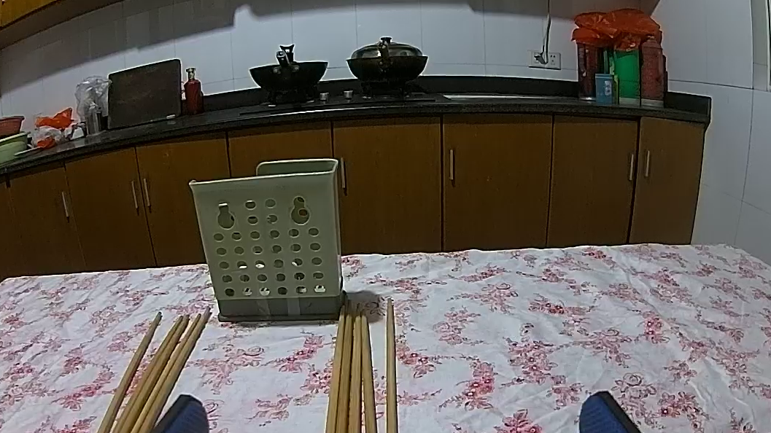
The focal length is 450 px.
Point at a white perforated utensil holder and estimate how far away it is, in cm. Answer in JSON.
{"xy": [271, 225], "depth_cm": 39.1}
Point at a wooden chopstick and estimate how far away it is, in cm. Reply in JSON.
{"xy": [137, 357], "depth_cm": 36.0}
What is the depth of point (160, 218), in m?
1.560
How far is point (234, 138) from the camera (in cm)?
147.1
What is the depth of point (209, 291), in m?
0.492
